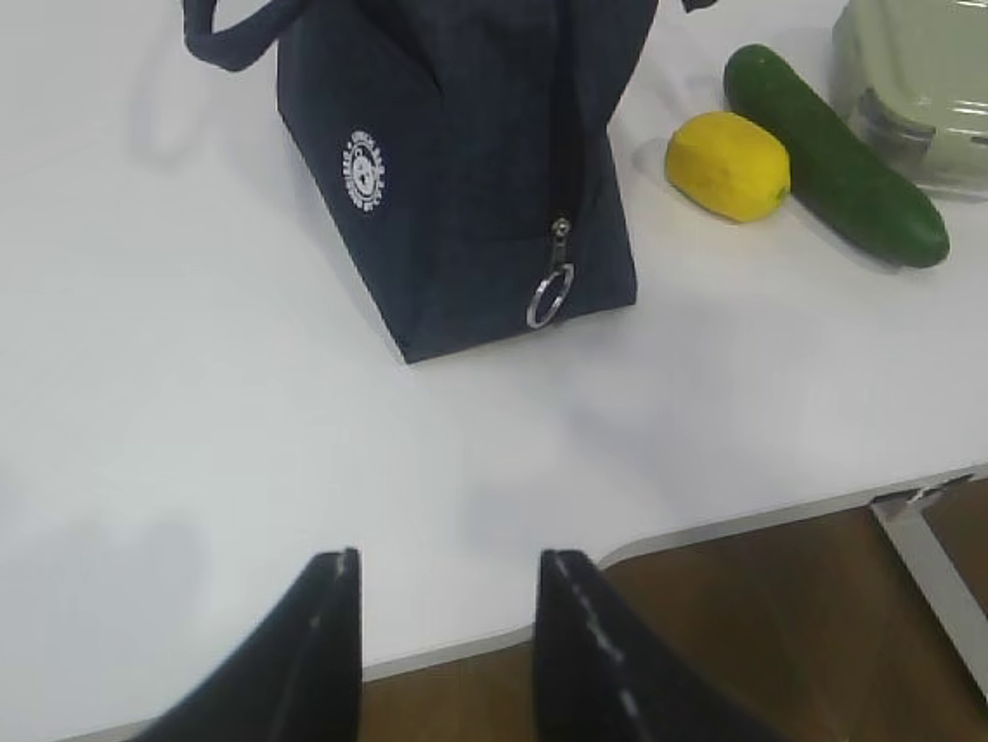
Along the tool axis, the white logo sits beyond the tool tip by 274mm.
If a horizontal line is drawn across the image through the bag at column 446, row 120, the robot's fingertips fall below it.
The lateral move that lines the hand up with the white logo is 35mm to the left.
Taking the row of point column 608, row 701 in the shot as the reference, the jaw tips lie above it.
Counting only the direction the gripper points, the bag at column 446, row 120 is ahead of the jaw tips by 221mm.
